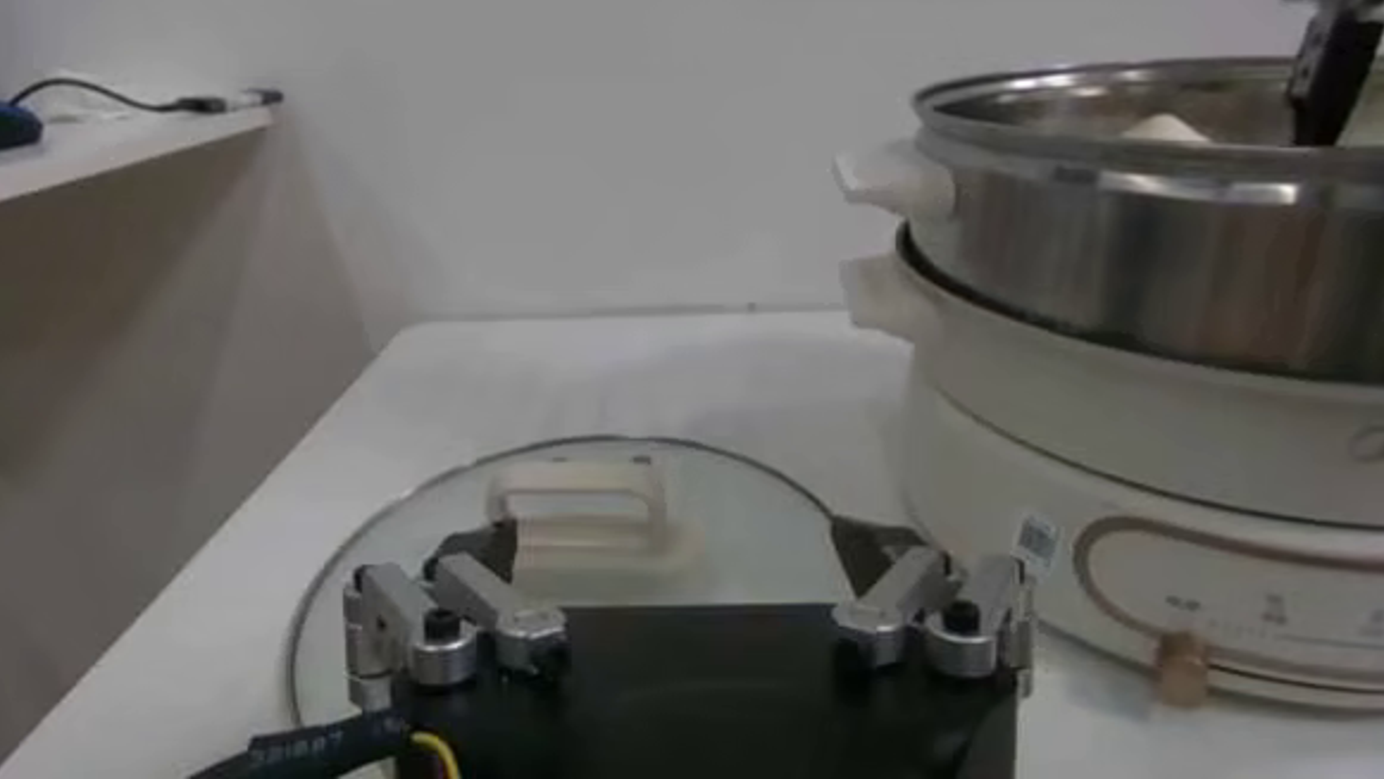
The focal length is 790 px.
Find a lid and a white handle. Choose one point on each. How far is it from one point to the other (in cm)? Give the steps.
Lid: pixel (663, 522), depth ≈ 37.3 cm
White handle: pixel (892, 177), depth ≈ 34.4 cm
Difference in the image plane ≈ 18.7 cm
Depth difference = 37.3 − 34.4 = 2.9 cm
Distance = √(difference in the image plane² + depth difference²) = √(18.7² + 2.9²) = 18.9 cm
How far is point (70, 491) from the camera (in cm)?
86.3
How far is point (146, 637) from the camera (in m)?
0.393
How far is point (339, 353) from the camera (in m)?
0.777
